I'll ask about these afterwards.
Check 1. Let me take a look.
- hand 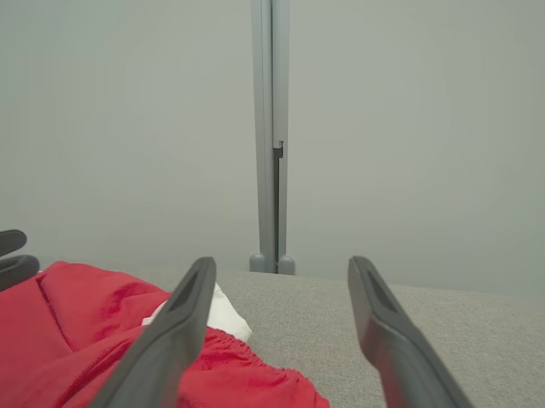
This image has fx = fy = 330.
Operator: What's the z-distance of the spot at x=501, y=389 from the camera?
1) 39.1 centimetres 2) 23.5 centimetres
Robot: 2
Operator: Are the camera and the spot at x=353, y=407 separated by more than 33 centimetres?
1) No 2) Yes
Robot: 1
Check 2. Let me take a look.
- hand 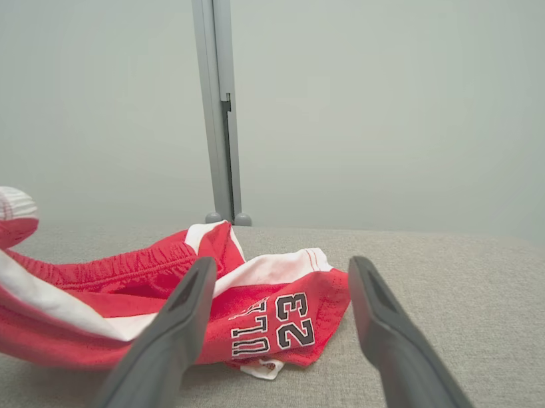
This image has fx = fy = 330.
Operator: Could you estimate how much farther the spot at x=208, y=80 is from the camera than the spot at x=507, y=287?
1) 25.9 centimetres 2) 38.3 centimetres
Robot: 2
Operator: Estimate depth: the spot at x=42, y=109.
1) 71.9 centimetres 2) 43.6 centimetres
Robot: 1
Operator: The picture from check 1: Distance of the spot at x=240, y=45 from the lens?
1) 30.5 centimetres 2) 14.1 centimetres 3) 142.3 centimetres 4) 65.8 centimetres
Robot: 4
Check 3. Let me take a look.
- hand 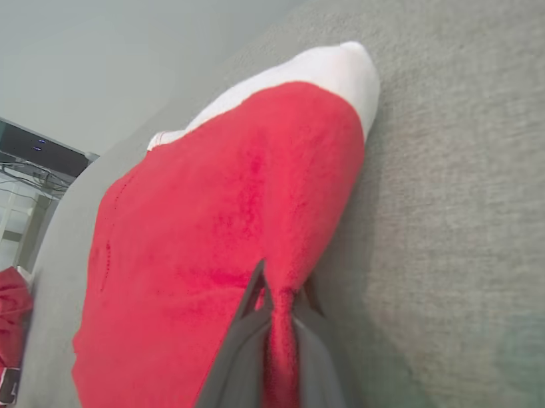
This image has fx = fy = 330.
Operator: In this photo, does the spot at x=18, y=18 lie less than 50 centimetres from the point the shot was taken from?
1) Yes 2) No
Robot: 2
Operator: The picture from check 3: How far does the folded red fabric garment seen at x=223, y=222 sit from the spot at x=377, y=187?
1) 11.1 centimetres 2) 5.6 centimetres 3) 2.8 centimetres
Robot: 2
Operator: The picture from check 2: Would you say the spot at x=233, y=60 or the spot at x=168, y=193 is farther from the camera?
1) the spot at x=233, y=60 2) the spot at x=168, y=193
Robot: 2
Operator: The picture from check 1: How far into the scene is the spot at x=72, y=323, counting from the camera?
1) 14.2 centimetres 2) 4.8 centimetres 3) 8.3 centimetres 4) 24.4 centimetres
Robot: 4
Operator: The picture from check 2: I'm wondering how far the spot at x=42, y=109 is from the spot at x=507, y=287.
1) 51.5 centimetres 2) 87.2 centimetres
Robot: 2
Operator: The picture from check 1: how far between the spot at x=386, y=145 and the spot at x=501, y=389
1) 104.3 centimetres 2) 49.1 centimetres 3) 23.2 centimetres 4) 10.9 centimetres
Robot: 2
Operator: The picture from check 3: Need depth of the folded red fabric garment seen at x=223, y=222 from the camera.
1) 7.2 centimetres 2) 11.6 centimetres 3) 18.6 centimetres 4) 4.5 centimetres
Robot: 2
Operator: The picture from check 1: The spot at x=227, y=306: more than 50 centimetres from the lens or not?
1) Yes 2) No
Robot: 2
